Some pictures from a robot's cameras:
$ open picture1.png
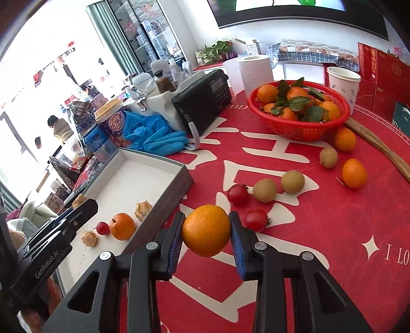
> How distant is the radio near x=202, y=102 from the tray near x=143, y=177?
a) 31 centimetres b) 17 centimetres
b
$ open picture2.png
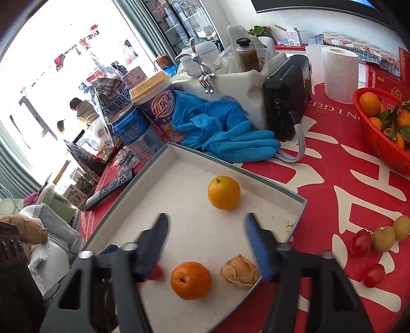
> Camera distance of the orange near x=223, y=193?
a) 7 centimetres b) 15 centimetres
b
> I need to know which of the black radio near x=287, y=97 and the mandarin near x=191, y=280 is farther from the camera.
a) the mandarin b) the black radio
b
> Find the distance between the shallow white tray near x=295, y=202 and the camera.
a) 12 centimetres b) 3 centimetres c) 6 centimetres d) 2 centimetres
a
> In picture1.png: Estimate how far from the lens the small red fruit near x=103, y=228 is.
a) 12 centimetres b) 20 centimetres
b
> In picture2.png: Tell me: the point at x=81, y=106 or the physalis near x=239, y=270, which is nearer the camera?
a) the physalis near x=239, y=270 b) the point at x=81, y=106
a
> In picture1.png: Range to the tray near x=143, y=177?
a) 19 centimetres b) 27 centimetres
b
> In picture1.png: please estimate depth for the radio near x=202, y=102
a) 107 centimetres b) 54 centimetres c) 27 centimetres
c
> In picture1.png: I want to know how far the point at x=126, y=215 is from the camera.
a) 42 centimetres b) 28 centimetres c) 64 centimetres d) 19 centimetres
d
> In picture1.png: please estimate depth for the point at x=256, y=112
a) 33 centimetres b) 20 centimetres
b
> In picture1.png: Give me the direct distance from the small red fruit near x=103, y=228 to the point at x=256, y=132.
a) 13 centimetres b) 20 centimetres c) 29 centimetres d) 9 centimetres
c
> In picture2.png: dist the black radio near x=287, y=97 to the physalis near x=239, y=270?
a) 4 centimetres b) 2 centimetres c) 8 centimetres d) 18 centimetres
d
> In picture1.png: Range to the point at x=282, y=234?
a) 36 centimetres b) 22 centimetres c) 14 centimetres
c
